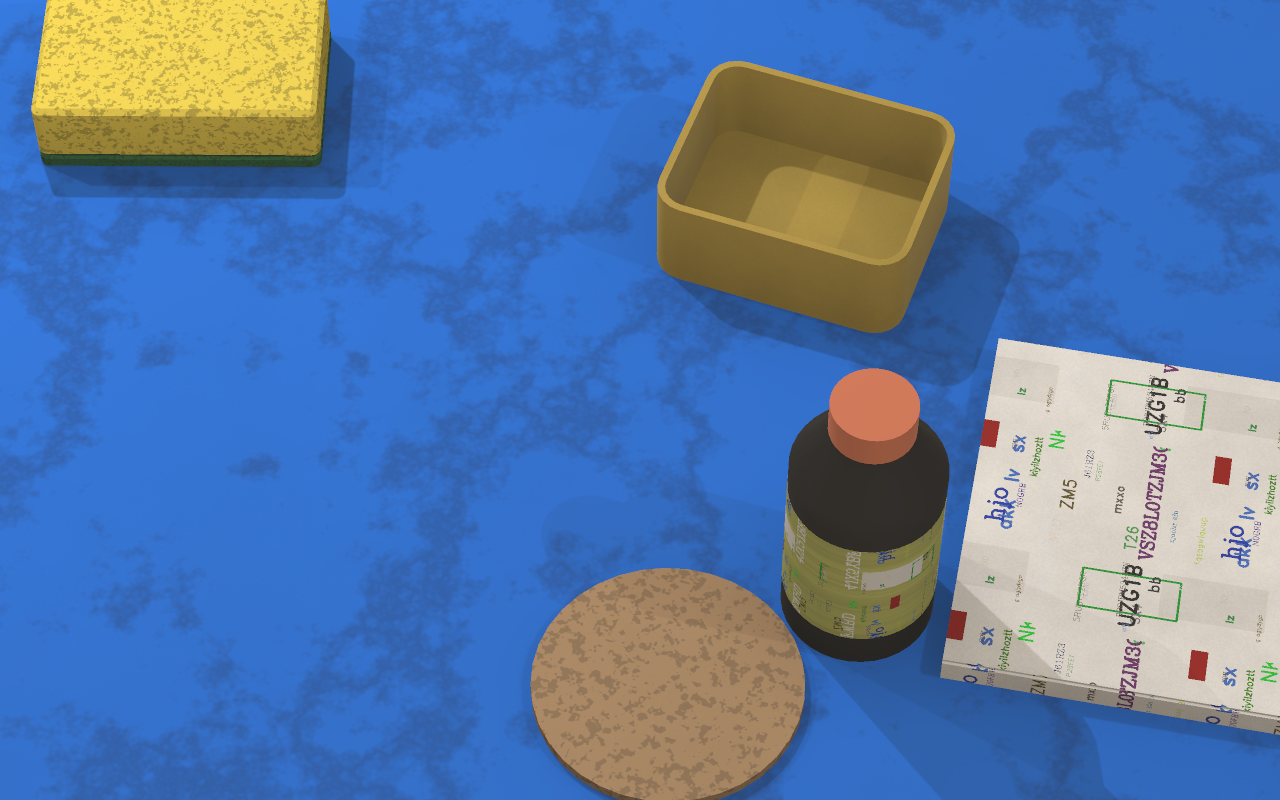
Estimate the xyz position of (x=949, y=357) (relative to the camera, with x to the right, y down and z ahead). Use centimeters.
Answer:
(11.6, -1.6, 131.6)

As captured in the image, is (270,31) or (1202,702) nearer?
(1202,702)

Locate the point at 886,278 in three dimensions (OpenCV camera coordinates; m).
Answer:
(0.091, -0.045, 1.297)

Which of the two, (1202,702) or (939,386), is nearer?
(1202,702)

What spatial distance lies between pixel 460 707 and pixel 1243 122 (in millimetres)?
405

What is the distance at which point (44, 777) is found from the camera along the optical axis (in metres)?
1.207

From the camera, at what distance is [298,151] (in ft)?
4.469

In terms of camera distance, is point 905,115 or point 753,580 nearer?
point 753,580

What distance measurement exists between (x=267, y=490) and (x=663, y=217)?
180mm

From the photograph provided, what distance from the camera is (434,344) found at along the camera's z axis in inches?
51.93

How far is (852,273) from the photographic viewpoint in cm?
129.8

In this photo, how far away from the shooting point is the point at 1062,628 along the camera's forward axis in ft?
4.040

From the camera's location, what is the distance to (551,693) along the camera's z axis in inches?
48.13

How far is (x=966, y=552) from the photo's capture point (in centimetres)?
125.1

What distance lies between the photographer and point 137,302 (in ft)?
4.366

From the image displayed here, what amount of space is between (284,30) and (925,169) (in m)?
0.256

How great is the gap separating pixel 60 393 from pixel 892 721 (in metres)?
0.335
